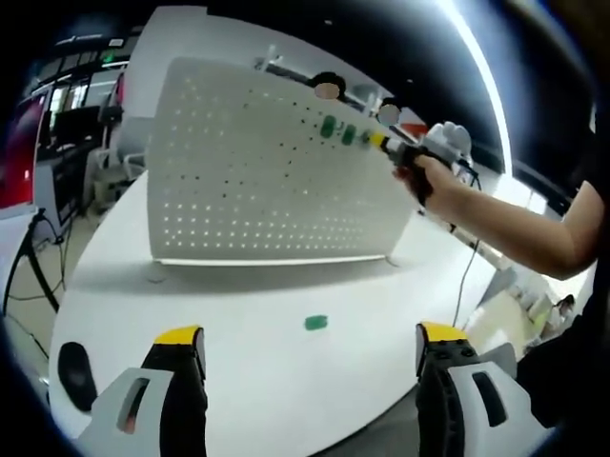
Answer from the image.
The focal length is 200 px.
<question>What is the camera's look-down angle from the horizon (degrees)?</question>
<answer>24 degrees.</answer>
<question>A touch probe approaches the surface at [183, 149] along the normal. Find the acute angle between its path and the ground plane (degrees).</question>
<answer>0 degrees.</answer>
